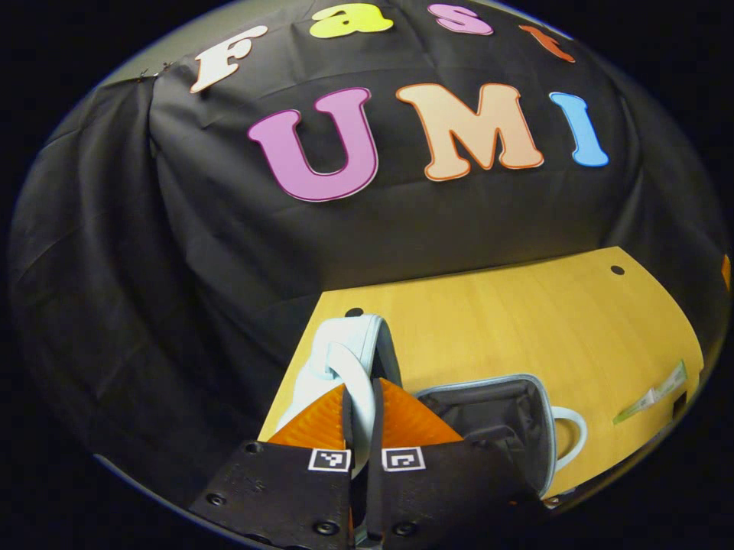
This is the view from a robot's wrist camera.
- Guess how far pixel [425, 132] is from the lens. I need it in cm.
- Seen from the camera, pixel [425, 132] lies at a depth of 44.6 cm.
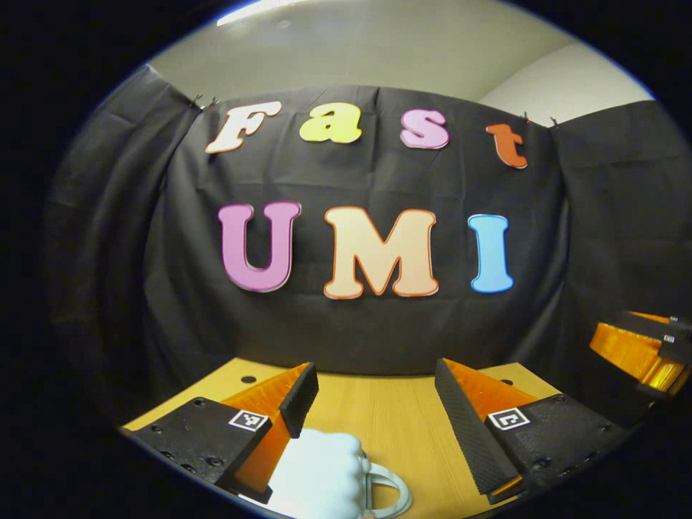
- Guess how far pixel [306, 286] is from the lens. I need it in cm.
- Seen from the camera, pixel [306, 286] lies at a depth of 66.4 cm.
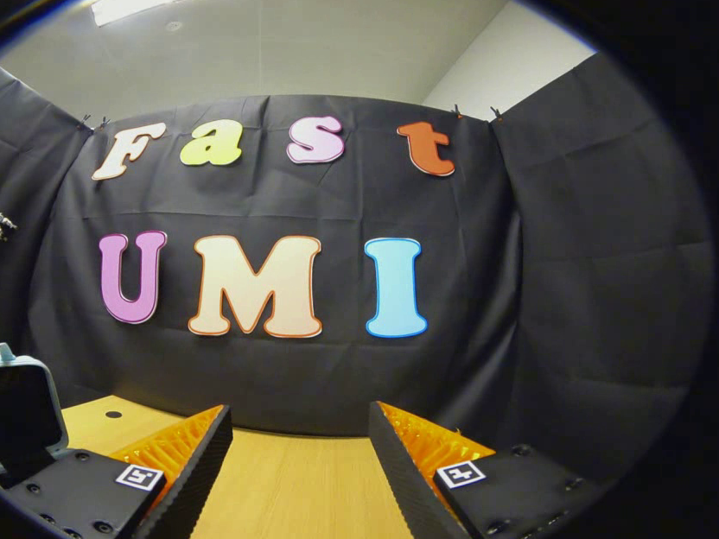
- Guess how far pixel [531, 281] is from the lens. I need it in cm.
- Seen from the camera, pixel [531, 281] lies at a depth of 81.4 cm.
